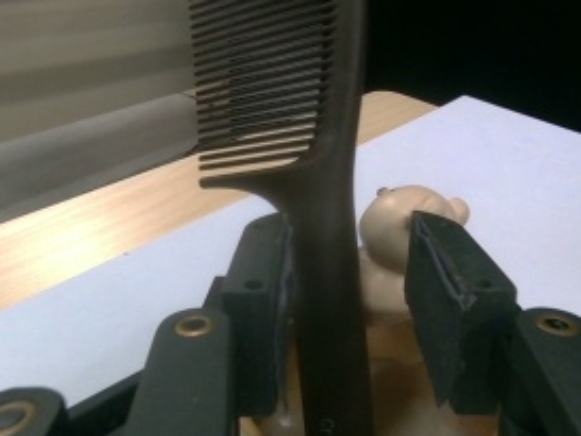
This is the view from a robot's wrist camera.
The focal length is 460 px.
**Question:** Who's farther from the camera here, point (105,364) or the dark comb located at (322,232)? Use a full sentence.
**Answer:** Of point (105,364) and the dark comb located at (322,232), the one sitting further away is point (105,364).

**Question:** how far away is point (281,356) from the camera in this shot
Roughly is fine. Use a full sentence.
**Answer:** As far as I can tell, point (281,356) is 3 in from the camera.

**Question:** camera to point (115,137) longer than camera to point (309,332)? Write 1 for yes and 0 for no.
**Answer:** 1

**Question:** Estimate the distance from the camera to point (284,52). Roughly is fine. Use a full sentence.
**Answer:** The camera is separated from point (284,52) by 4 in.

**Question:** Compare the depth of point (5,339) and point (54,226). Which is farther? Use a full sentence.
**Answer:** Measured from the camera, the farther of point (5,339) and point (54,226) is point (54,226).

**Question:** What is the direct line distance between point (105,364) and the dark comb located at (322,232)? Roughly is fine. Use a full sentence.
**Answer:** From point (105,364) to the dark comb located at (322,232) it is 5 in.

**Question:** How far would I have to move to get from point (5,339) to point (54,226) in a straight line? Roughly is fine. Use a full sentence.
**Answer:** The distance separating point (5,339) and point (54,226) is roughly 5 in.

